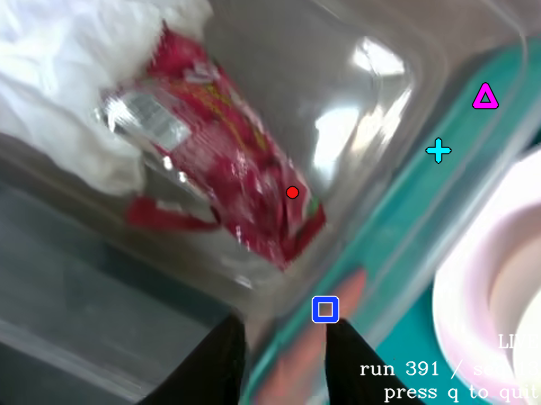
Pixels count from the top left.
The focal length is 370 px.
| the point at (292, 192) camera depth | 19.8 centimetres |
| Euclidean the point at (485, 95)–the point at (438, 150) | 3.8 centimetres |
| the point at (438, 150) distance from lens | 20.5 centimetres |
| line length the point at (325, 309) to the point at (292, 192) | 7.9 centimetres |
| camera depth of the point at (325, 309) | 22.3 centimetres |
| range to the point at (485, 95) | 19.8 centimetres |
